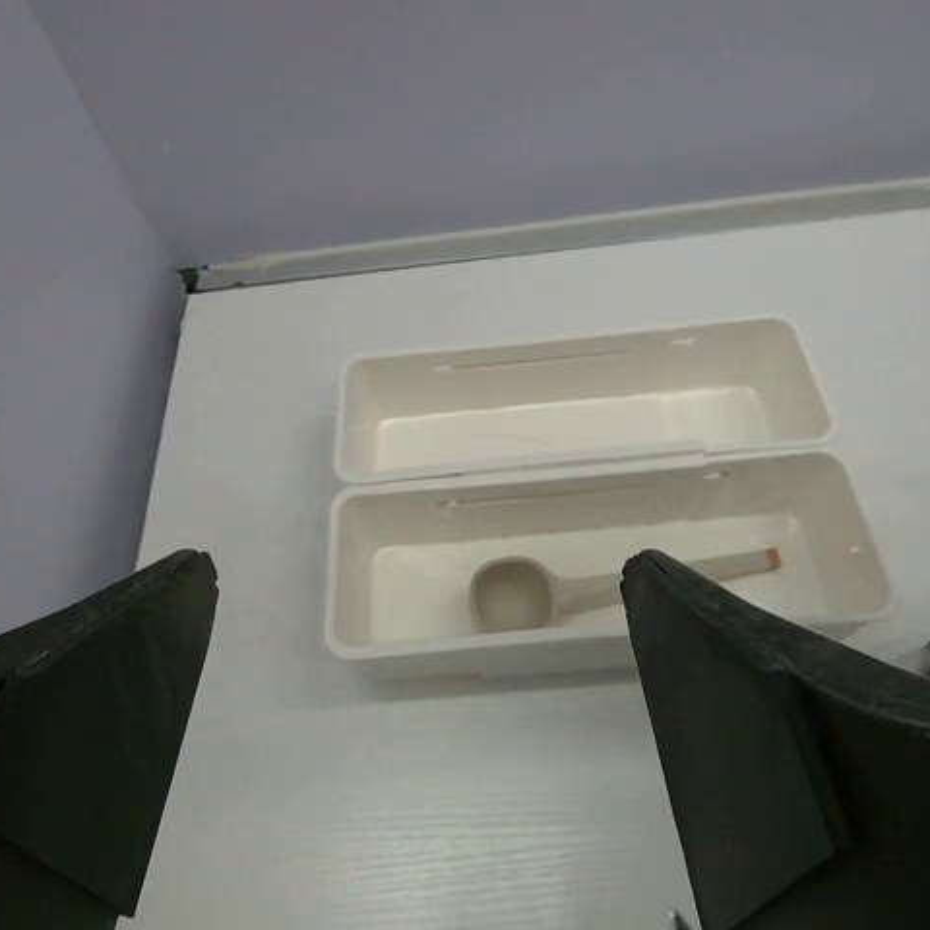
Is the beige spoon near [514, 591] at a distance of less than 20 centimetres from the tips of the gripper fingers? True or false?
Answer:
false
